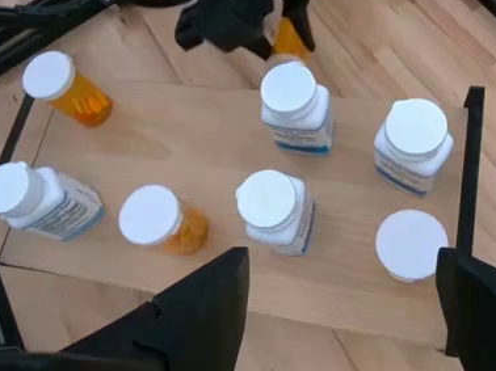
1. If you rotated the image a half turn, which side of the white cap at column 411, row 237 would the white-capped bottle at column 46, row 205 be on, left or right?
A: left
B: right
B
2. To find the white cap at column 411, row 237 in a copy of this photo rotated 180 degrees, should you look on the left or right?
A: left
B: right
A
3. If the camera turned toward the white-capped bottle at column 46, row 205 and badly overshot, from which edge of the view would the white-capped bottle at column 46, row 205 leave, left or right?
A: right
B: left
A
